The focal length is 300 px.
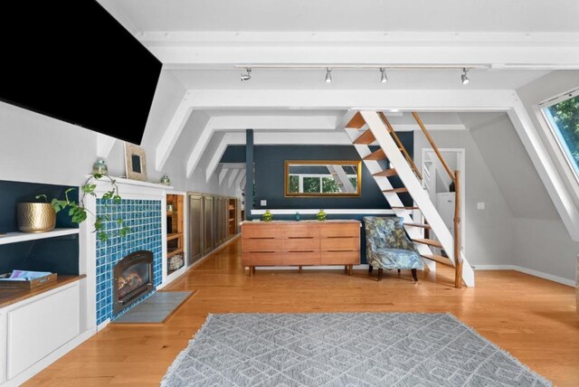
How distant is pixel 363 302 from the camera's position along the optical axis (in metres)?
3.61

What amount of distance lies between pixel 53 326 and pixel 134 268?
4.01ft

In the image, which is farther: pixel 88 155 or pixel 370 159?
pixel 370 159

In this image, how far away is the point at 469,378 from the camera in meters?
2.05

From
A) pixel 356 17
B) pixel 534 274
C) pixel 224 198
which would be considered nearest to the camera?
pixel 356 17

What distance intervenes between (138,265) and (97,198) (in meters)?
1.15

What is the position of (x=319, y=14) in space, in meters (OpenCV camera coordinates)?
(0.25, -1.46, 2.47)

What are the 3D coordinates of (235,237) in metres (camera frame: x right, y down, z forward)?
(-1.74, 1.42, 9.76)

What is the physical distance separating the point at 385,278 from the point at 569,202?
2624mm

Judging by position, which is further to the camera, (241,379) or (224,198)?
(224,198)

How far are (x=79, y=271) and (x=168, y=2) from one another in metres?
2.36

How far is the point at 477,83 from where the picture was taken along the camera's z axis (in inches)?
151

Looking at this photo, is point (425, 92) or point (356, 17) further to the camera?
point (425, 92)

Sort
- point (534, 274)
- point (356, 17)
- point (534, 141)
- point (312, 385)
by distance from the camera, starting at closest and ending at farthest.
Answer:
point (312, 385), point (356, 17), point (534, 141), point (534, 274)

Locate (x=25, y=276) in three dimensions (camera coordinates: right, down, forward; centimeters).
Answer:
(-199, 62, 228)

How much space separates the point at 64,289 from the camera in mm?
2408

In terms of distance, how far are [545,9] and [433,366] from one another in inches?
115

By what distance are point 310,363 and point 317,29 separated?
276 cm

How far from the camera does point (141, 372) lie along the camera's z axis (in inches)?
84.9

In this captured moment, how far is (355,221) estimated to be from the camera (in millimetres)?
4977

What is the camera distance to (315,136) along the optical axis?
18.8 feet

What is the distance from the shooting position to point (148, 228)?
3871 millimetres

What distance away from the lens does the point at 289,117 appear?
519 cm
